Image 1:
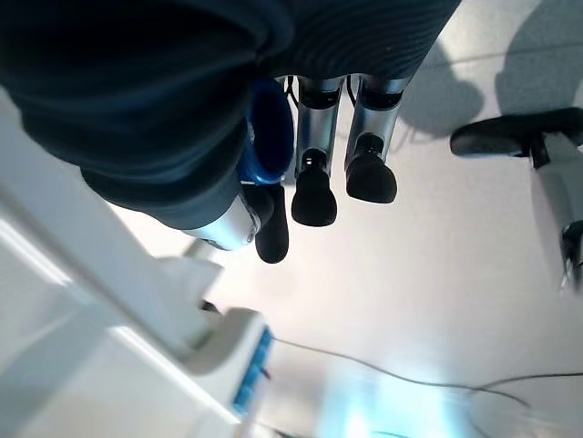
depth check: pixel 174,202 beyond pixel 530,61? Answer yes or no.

No.

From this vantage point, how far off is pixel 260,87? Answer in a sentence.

Pixel 260,87 is at a depth of 95 millimeters.

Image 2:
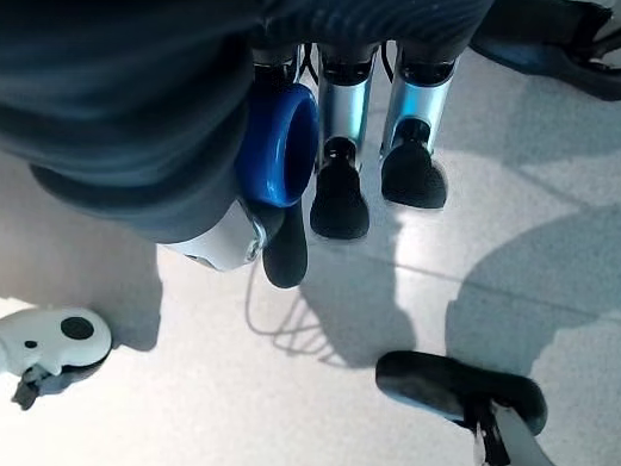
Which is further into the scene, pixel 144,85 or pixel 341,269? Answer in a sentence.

Between pixel 144,85 and pixel 341,269, the greater distance from the camera belongs to pixel 341,269.

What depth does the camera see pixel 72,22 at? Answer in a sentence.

The estimated depth of pixel 72,22 from the camera is 44 millimeters.

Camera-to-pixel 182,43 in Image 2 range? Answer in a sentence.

The distance between the lens and pixel 182,43 in Image 2 is 52 millimeters.

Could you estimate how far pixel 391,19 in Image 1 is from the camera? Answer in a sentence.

The distance between the camera and pixel 391,19 in Image 1 comes out to 75 millimeters.

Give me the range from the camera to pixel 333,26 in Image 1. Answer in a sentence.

From where the picture was taken, pixel 333,26 in Image 1 is about 74 millimeters away.

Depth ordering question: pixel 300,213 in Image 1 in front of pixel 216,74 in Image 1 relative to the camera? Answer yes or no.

No.

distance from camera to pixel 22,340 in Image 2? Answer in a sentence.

From where the picture was taken, pixel 22,340 in Image 2 is about 421 millimeters away.

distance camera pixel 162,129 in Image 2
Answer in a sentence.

The camera is separated from pixel 162,129 in Image 2 by 60 millimeters.

